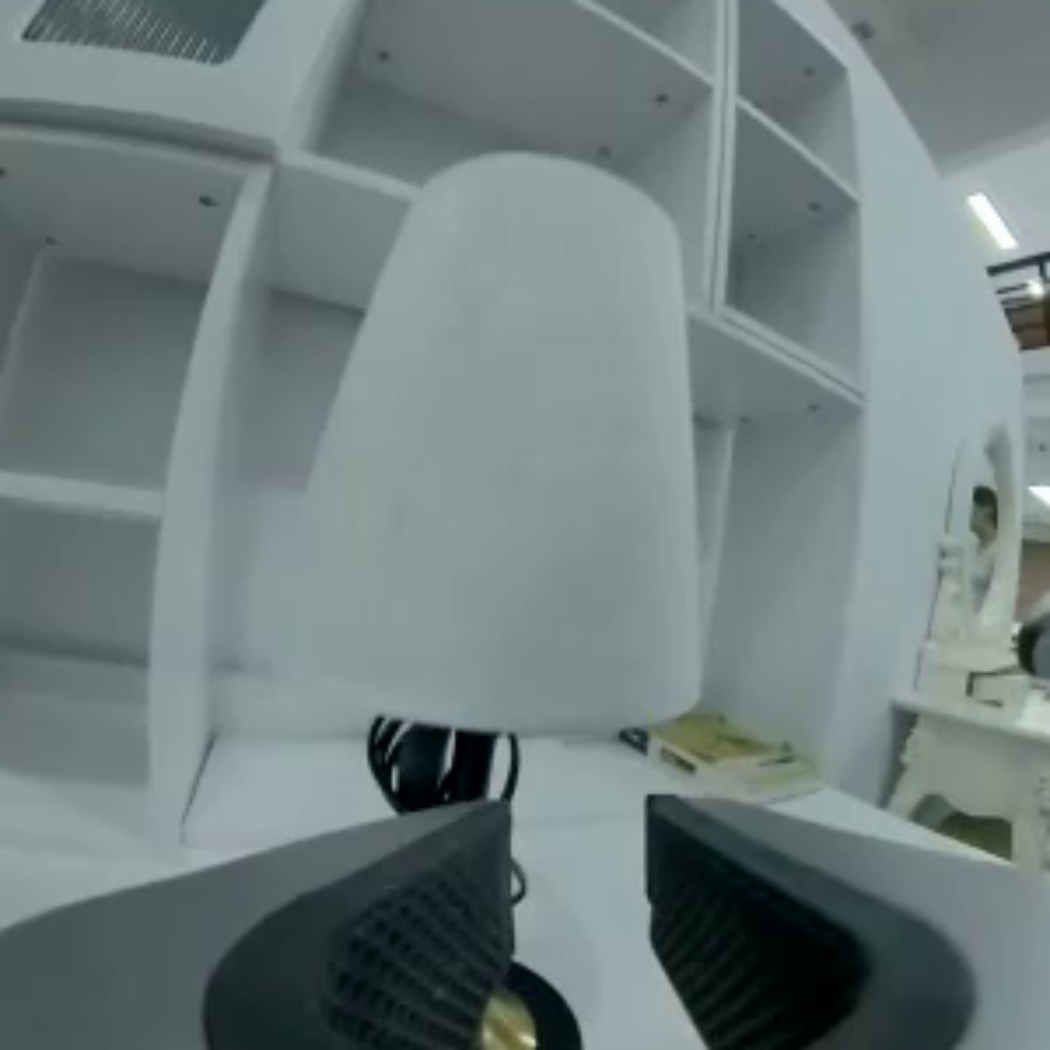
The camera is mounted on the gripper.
Hey, how wide's the shade, in cm? Number only.
Answer: 11.1
